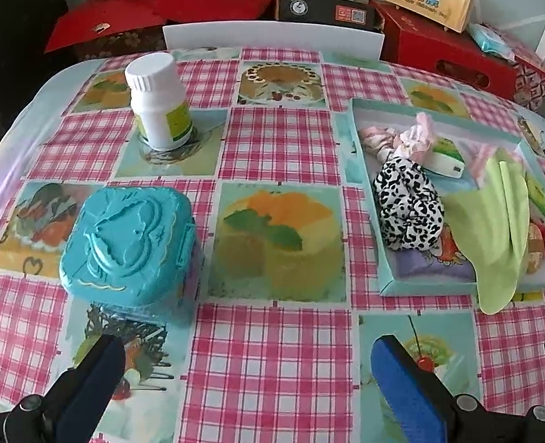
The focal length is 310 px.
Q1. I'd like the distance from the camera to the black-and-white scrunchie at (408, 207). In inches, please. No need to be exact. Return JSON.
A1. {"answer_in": 10}

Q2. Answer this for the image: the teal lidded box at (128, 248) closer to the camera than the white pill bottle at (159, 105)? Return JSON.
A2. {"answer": true}

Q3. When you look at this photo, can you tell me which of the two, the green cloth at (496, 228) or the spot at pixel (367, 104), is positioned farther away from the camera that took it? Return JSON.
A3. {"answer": "spot at pixel (367, 104)"}

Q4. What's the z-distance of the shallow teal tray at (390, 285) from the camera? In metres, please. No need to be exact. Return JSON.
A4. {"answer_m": 0.22}

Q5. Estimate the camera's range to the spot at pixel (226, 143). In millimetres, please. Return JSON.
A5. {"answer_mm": 333}

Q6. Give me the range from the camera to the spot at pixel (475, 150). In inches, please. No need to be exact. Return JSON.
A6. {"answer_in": 14}

